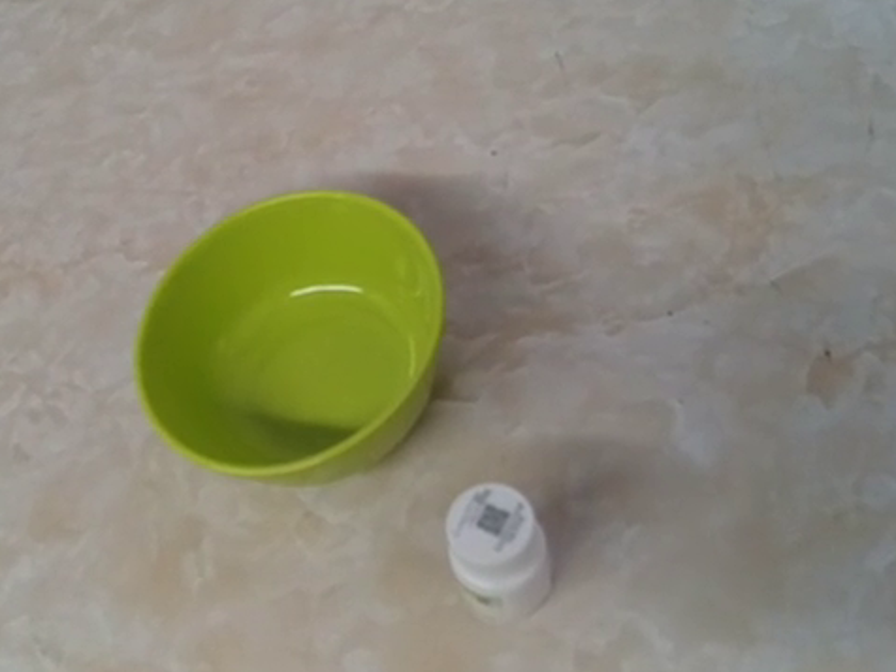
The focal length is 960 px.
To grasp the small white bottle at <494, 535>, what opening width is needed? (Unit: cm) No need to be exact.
3 cm

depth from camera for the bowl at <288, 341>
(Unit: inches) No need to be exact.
15 in

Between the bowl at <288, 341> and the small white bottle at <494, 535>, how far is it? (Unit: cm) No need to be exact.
13 cm

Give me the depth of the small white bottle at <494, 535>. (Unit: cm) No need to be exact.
27 cm

